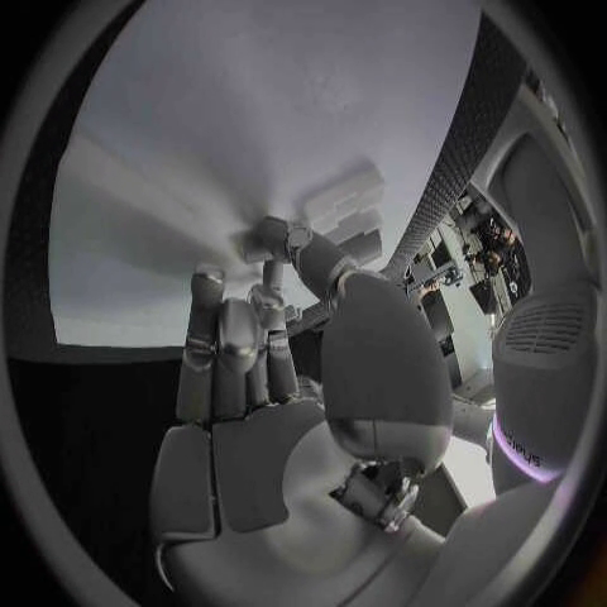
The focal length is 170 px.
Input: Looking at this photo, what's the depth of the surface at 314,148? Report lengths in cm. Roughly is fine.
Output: It's roughly 7 centimeters from the lens.
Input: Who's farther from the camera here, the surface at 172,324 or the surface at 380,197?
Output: The surface at 172,324 is the farther one.
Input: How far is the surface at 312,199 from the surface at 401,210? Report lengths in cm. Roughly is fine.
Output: That's roughly 11 centimeters.
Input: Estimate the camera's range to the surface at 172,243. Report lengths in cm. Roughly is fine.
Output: 9 centimeters, roughly.
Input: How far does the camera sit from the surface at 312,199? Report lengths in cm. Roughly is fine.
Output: 10 centimeters.
